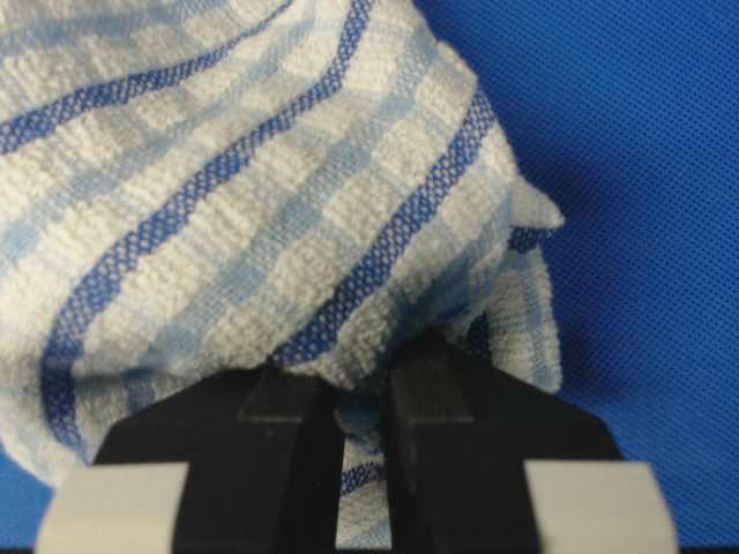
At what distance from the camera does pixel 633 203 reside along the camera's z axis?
13.8cm

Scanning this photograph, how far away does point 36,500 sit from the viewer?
0.17m

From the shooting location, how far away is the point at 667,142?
0.449 feet

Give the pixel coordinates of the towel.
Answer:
[265,197]
